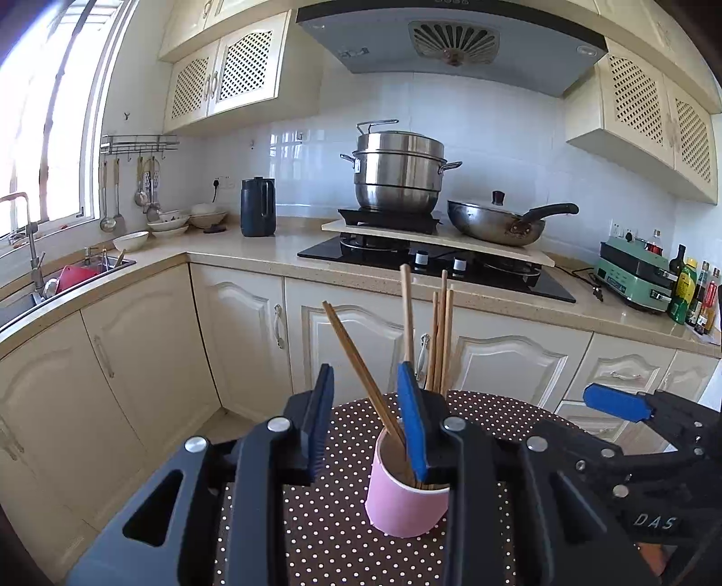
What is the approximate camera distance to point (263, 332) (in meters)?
0.810

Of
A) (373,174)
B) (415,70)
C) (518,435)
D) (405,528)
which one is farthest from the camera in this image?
(415,70)

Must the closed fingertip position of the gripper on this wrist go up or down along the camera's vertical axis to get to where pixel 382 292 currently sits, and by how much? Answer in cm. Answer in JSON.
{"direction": "up", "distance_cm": 5.5}

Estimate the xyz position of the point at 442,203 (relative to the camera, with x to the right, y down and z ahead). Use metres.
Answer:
(0.320, -0.399, 1.042)

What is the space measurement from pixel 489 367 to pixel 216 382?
1020mm

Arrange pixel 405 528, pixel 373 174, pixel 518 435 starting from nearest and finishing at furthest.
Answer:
1. pixel 405 528
2. pixel 518 435
3. pixel 373 174

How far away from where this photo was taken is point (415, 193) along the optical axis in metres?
0.736

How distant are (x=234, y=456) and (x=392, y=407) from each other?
1.092ft

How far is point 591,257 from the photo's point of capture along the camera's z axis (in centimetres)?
90.2

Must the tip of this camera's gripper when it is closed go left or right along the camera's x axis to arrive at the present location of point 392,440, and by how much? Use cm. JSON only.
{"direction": "right", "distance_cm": 2.4}

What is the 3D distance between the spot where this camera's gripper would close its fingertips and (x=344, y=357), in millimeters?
630

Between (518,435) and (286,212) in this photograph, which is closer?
(518,435)

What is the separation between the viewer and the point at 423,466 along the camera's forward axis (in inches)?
2.69

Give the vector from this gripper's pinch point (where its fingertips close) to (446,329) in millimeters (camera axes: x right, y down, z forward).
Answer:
(71, -11, 98)

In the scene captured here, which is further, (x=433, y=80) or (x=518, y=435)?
(x=433, y=80)

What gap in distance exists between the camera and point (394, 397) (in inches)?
15.52

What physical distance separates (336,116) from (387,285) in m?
0.895

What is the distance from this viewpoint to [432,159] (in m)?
0.706

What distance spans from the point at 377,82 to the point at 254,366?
48.87 inches

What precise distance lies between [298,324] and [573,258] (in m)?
1.122

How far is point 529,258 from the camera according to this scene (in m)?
0.618

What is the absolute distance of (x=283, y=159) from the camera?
1.175 metres

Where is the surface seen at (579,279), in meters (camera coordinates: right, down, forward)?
(0.783, -0.082, 0.784)

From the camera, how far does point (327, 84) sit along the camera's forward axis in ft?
3.164

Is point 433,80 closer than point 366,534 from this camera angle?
No

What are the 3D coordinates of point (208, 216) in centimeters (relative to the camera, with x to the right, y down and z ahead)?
(-75.4, -41.7, 115.6)

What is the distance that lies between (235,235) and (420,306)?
811mm
